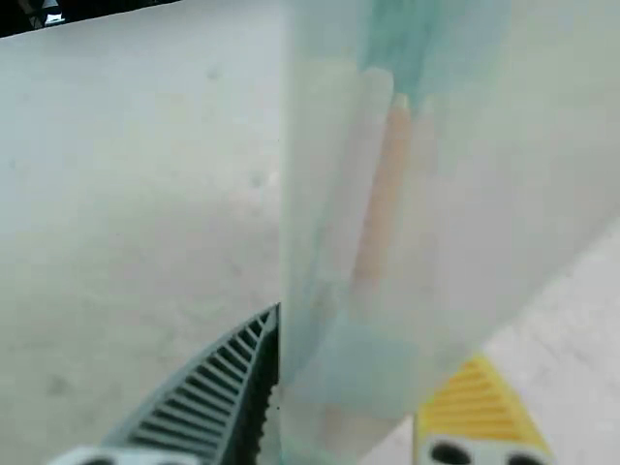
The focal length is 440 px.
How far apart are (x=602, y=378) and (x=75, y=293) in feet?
0.839

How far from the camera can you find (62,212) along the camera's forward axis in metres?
0.255

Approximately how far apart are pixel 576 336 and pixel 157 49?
34.0cm

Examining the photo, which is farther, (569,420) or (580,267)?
(580,267)

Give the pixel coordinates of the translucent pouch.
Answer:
(418, 194)

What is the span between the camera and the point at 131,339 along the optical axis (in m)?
0.211

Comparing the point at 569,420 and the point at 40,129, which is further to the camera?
the point at 40,129

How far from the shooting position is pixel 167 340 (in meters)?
0.210

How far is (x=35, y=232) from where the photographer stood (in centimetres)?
24.7

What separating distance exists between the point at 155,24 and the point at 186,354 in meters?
0.286

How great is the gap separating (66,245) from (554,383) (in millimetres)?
255

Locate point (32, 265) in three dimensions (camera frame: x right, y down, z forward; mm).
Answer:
(-148, 17, 235)

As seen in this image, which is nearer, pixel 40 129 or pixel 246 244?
pixel 246 244

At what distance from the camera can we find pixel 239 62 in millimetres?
335

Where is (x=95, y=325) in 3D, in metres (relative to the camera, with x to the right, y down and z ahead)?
(-0.105, 0.044, 0.215)

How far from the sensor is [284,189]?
0.264 meters

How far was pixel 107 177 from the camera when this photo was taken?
0.887 ft

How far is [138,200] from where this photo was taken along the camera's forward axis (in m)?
0.260
